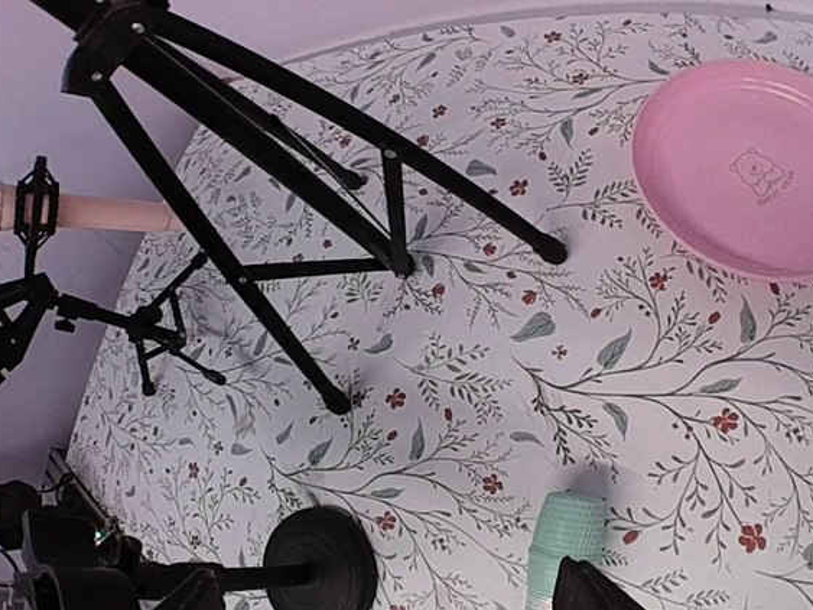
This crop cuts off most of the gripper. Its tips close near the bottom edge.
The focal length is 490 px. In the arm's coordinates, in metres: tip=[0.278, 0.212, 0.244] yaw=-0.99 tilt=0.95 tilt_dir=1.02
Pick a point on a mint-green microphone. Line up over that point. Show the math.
Mint-green microphone: at (571, 523)
Where the gripper would land: (568, 546)
Offset right in the picture ≈ 0.002 m
Offset up in the picture ≈ 0.013 m
Picture right, in the arm's axes = (cos(yaw), sin(yaw)) = (cos(-0.99), sin(-0.99)) = (0.549, -0.836)
Picture up, in the arm's axes = (-sin(yaw), cos(yaw)) = (0.836, 0.549)
Move = offset right × picture right + offset up × picture up = 0.002 × (0.549, -0.836) + 0.013 × (0.836, 0.549) = (0.012, 0.005) m
Goal = tip + move = (0.278, 0.212) + (0.012, 0.005) = (0.290, 0.217) m
Distance to move = √(0.012² + 0.005²) = 0.013 m
Already lined up (within 0.02 m)? 0.013 < 0.02, so yes
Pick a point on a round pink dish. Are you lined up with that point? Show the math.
Round pink dish: at (740, 138)
Where the gripper would land: (568, 546)
Offset right in the picture ≈ 0.182 m
Offset up in the picture ≈ 0.260 m
Picture right, in the arm's axes = (cos(yaw), sin(yaw)) = (cos(-0.99), sin(-0.99)) = (0.549, -0.836)
Picture up, in the arm's axes = (-sin(yaw), cos(yaw)) = (0.836, 0.549)
Move = offset right × picture right + offset up × picture up = 0.182 × (0.549, -0.836) + 0.260 × (0.836, 0.549) = (0.317, -0.009) m
Goal = tip + move = (0.278, 0.212) + (0.317, -0.009) = (0.595, 0.203) m
Distance to move = √(0.317² + (-0.009)²) = 0.317 m
Lined up (within 0.02 m)? 0.317 ≥ 0.02, so no
